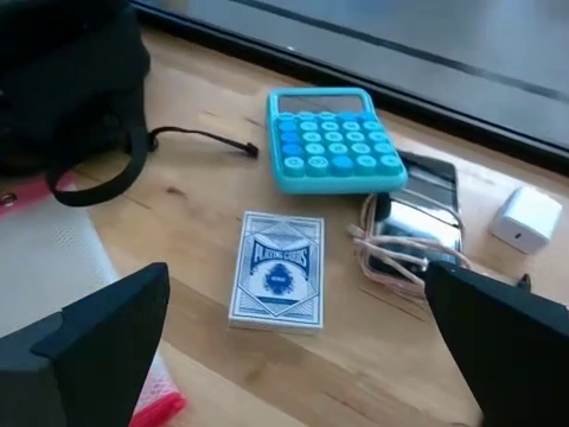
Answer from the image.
Swinging the camera right or left: which one points it more away from the white charger?
A: right
B: left
=> B
To have a horizontal scan of the image reach the blue calculator before the white charger, should it begin at the left or right edge?
A: right
B: left
=> B
If horizontal pixel positions are counted from the image's left edge, is the blue calculator's value larger or smaller than the gripper's?
A: larger
B: smaller
=> A
